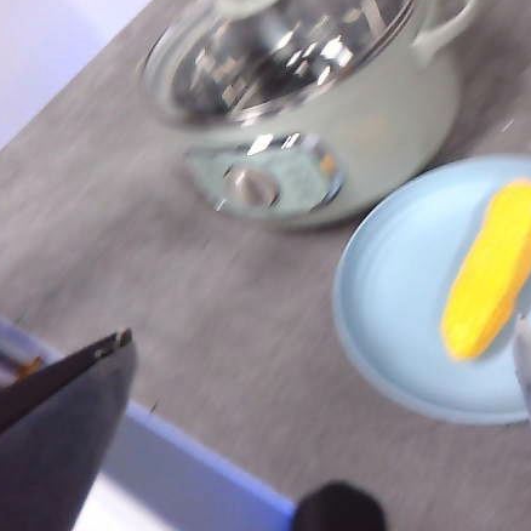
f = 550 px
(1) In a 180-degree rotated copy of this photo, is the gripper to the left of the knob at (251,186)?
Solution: yes
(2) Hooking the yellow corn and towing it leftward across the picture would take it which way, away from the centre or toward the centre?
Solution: toward the centre
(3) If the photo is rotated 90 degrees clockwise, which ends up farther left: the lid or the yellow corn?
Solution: the yellow corn
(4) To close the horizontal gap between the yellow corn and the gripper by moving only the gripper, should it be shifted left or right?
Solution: right
